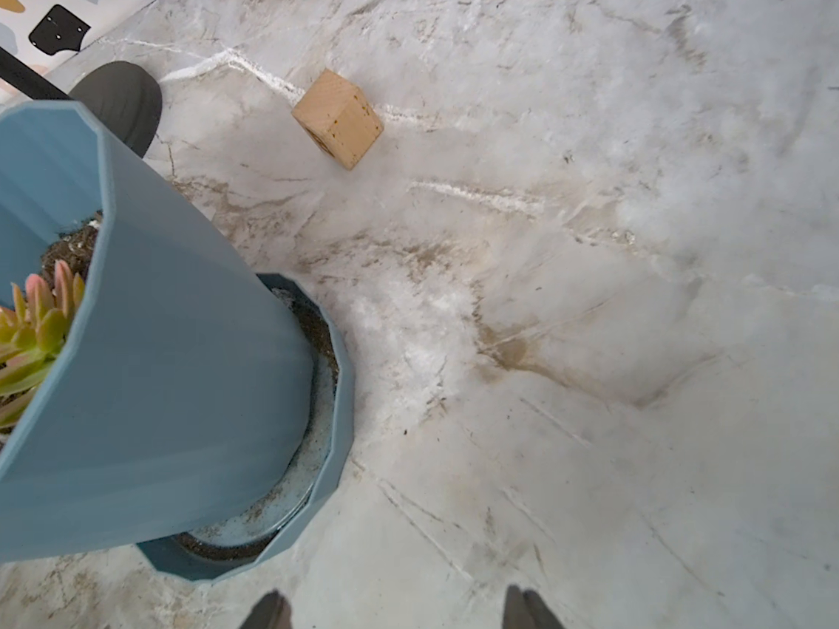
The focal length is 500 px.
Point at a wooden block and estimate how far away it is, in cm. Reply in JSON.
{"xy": [335, 112], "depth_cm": 24.7}
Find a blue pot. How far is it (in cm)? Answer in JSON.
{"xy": [157, 433], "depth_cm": 14.2}
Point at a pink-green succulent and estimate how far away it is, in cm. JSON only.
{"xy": [20, 334], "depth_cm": 16.3}
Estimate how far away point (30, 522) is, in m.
0.125
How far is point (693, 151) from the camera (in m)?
0.199
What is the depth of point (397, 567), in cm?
19.5
